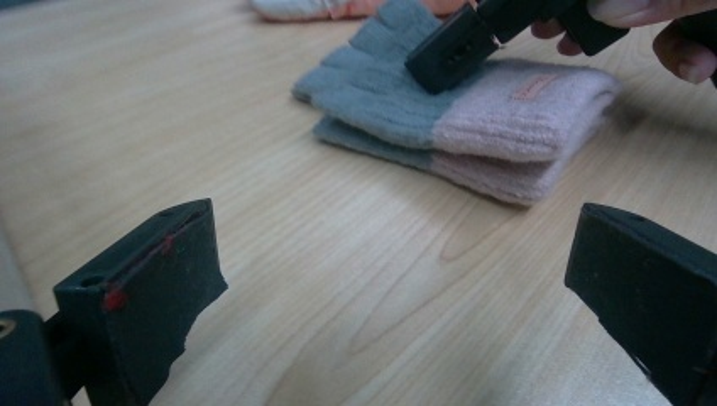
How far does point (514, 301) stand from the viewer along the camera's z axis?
0.13 meters

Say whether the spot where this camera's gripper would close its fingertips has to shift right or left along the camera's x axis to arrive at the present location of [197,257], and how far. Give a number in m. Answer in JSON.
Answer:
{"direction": "left", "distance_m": 0.045}

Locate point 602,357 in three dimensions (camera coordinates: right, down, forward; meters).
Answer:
(0.079, 0.050, 0.118)

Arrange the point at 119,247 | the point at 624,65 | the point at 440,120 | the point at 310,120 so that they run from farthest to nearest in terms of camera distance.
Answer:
the point at 624,65 > the point at 310,120 > the point at 440,120 > the point at 119,247

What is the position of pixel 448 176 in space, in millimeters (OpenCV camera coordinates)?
(43, -13, 173)

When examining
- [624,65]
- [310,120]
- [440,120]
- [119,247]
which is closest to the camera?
[119,247]

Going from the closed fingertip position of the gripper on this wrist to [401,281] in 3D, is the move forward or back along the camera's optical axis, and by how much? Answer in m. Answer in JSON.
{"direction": "forward", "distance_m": 0.026}

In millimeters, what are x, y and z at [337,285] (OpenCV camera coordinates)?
(-8, 31, 139)

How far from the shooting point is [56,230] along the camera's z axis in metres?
0.16

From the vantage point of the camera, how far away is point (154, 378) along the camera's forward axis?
2.64 inches

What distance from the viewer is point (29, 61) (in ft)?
0.91

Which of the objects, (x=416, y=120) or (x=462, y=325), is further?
(x=416, y=120)

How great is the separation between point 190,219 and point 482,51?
149 mm

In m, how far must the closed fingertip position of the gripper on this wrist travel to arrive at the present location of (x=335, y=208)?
0.06

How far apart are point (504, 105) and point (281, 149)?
0.365ft

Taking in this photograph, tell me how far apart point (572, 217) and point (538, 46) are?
170 mm

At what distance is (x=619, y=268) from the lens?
75 millimetres

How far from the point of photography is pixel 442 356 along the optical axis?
0.12 meters

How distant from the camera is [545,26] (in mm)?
178

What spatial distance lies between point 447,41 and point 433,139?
49 millimetres

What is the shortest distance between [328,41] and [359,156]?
14.3 cm

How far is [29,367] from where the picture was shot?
0.159ft

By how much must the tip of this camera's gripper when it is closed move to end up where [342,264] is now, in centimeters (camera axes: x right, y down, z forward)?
(-1.6, 1.7, 3.1)

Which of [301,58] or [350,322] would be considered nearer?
[350,322]

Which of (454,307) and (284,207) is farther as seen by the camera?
(284,207)

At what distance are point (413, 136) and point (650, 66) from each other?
0.20m

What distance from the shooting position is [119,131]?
0.21 metres
